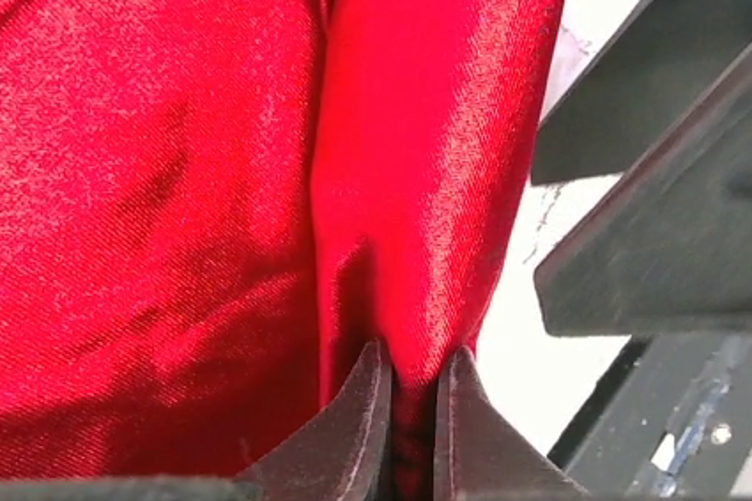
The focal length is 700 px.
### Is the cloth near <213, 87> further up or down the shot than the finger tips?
up

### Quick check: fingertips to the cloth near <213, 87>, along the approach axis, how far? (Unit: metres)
0.022

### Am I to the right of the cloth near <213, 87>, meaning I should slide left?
yes

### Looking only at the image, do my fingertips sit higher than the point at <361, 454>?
yes

